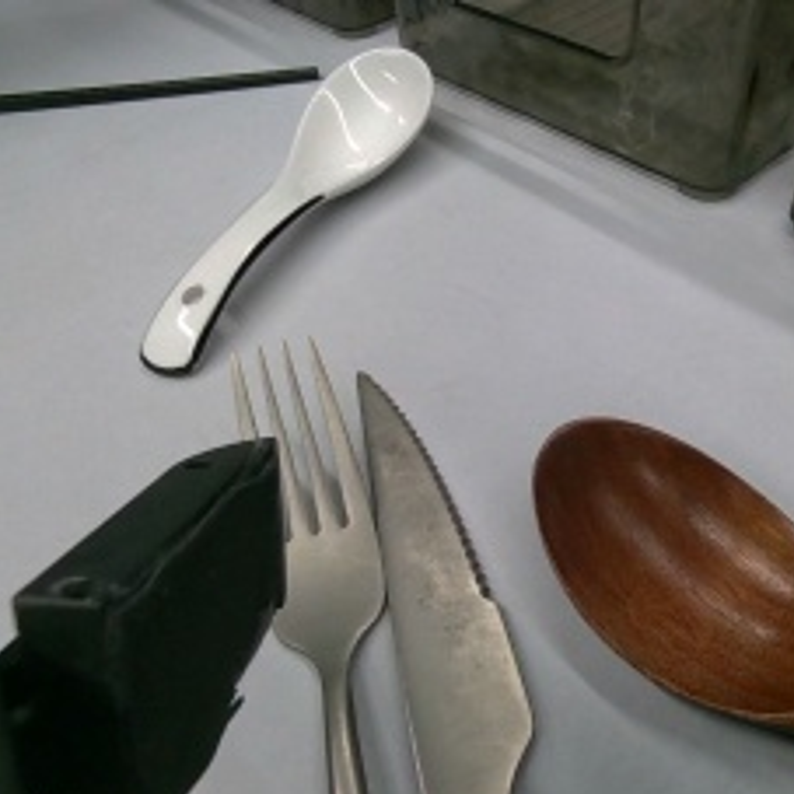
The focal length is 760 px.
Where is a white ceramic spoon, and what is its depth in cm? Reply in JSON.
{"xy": [362, 124], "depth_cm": 23.7}
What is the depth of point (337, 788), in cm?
12.4
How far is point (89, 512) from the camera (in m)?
0.164
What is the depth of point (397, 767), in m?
0.125
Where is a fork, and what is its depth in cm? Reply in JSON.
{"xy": [337, 585], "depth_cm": 14.7}
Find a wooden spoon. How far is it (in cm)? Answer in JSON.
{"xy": [697, 578], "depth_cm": 13.3}
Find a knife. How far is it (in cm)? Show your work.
Pixel: (456, 652)
Endpoints: (393, 613), (486, 597)
Size in pixels = sqrt((486 - 393)^2 + (613 - 597)^2) = 94 px
Actual size: about 1.8 cm
Depth = focal length * actual size / size in pixels = 760 * 1.8 / 94 = 14.6 cm
